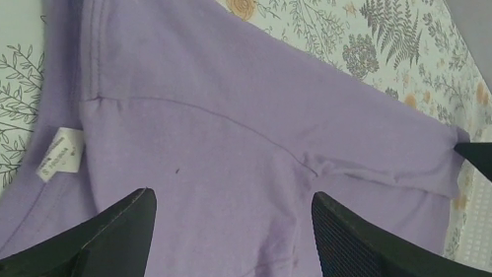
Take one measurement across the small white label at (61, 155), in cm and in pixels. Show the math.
Actual size ≈ 1.9 cm
Endpoints: (49, 149), (79, 165)
Size in the image = √((79 - 49)² + (165 - 149)²) = 34 px
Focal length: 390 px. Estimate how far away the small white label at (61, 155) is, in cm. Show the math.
Depth = focal length × actual size / size in the image = 390 × 1.9 / 34 = 21.8 cm
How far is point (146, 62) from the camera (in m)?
0.246
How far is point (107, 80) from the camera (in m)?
0.231
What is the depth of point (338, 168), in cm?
39.7
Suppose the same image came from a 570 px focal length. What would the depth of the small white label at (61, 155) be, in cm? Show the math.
Depth = focal length × actual size / size in the image = 570 × 1.9 / 34 = 31.9 cm
